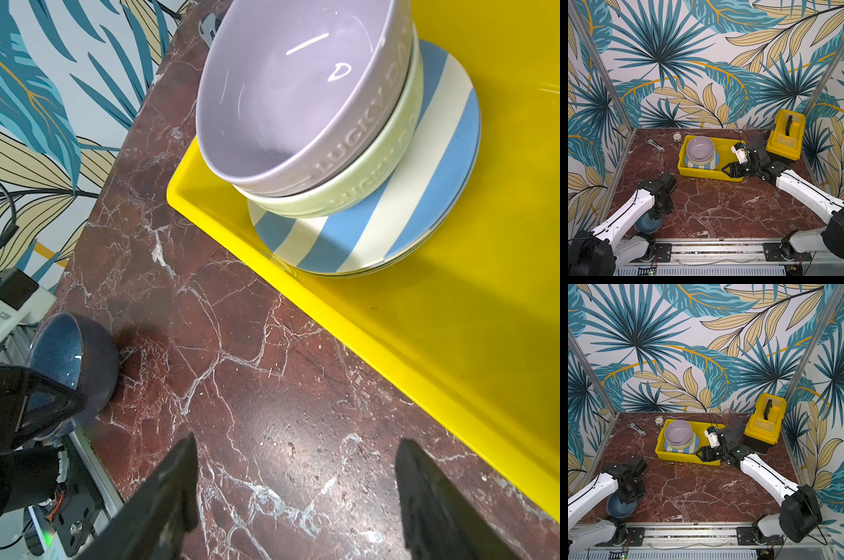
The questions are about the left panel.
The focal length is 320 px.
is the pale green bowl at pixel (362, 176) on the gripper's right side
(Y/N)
Y

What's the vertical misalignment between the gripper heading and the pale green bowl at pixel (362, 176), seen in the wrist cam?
Offset is 5.0 cm up.

